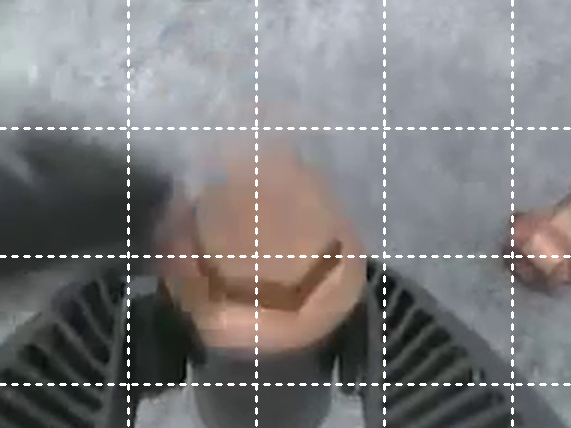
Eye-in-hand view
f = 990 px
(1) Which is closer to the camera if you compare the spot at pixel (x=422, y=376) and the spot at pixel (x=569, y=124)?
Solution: spot at pixel (x=422, y=376)
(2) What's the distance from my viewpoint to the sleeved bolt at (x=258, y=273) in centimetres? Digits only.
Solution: 10.9
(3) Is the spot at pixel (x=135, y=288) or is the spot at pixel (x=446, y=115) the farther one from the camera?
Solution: spot at pixel (x=446, y=115)
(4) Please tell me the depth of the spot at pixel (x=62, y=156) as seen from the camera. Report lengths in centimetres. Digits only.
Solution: 10.7
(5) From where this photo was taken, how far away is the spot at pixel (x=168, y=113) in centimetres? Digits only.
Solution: 26.3
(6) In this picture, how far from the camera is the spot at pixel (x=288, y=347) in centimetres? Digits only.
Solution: 11.3
